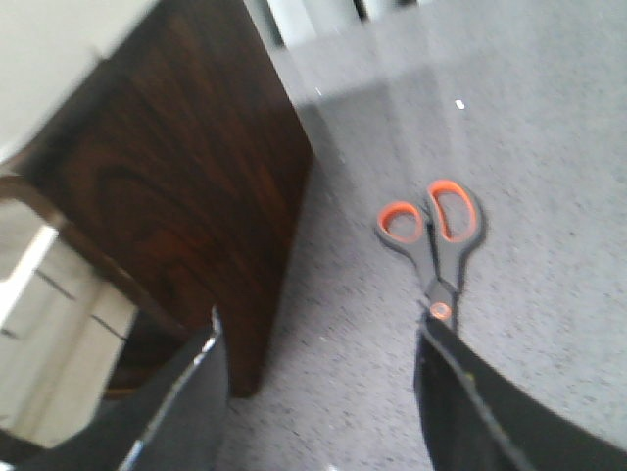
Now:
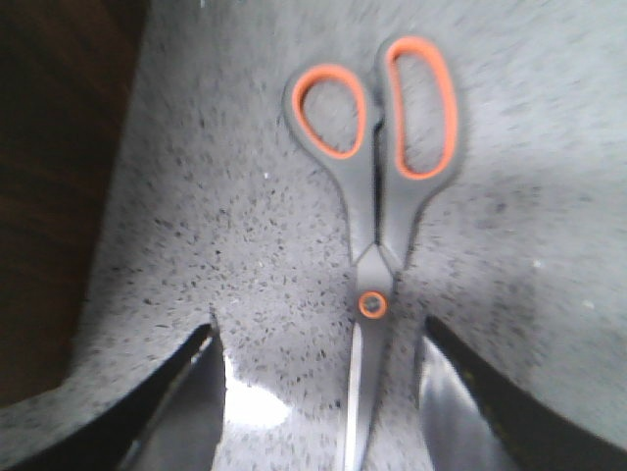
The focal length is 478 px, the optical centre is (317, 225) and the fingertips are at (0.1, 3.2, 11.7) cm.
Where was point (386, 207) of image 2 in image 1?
[441, 261]
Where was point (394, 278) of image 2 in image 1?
[453, 296]
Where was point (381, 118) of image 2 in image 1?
[431, 220]
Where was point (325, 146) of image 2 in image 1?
[400, 238]
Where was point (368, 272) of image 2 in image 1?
[435, 293]
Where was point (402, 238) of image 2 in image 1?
[454, 273]
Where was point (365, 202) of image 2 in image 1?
[427, 258]
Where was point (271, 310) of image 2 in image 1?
[378, 332]
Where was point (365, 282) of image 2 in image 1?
[434, 299]
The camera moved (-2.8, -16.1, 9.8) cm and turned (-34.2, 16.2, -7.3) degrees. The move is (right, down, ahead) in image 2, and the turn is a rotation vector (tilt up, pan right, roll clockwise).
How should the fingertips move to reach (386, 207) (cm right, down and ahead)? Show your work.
Match in image 1: (441, 261)
Lens distortion: small
Corrected for the turn = (441, 261) rotated by (34.2, -16.2, 7.3) degrees = (321, -38)
Shift in y = -38 - 207 = -245 px
Pixels from centre = -38 - 225 = -263 px
Depth = (focal length * move down - pixels from centre * move ahead) / shift = (478 * (-16.1) - (-263) * 9.8) / (-245) = (-7695.8 - (-2577.4)) / (-245) = -5118.4 / (-245) = 20.9 cm
Right of the camera = (x - centre x) * depth / focal length = (386 - 317) * 20.9 / 478 = 3.0 cm
Down from the camera = (y - centre y) * depth / focal length = (207 - 225) * 20.9 / 478 = -0.8 cm
From the fingertips = (right, down, depth) - fingertips = (3.0, -0.8, 20.9) - (0.1, 3.2, 11.7) = (2.9, -4.0, 9.2) cm
Between the fingers? no
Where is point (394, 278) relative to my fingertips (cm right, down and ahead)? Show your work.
Match in image 1: (453, 296)
Lens distortion: small
Corrected for the turn = (453, 296) rotated by (34.2, -16.2, 7.3) degrees = (325, 6)
Shift in y = 6 - 278 = -272 px
Pixels from centre = 6 - 225 = -219 px
Depth = (focal length * move down - pixels from centre * move ahead) / shift = (478 * (-16.1) - (-219) * 9.8) / (-272) = (-7695.8 - (-2146.2)) / (-272) = -5549.6 / (-272) = 20.4 cm
Right of the camera = (x - centre x) * depth / focal length = (394 - 317) * 20.4 / 478 = 3.3 cm
Down from the camera = (y - centre y) * depth / focal length = (278 - 225) * 20.4 / 478 = 2.3 cm
From the fingertips = (right, down, depth) - fingertips = (3.3, 2.3, 20.4) - (0.1, 3.2, 11.7) = (3.2, -0.9, 8.7) cm
Between the fingers? no
